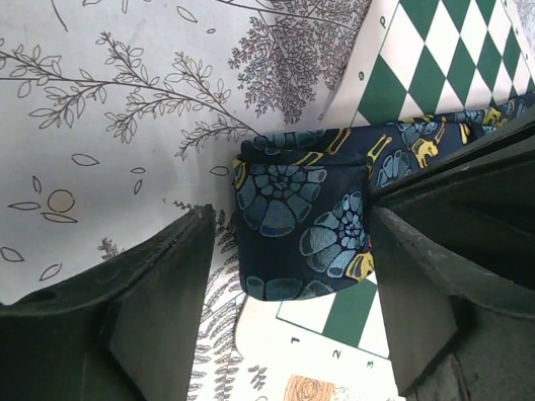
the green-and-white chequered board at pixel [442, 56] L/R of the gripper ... Right.
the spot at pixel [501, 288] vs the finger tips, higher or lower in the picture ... Lower.
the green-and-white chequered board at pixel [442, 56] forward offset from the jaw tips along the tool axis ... 0.16 m.
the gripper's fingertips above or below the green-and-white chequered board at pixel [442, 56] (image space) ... Below.
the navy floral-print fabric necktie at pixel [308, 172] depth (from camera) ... 0.15 m.
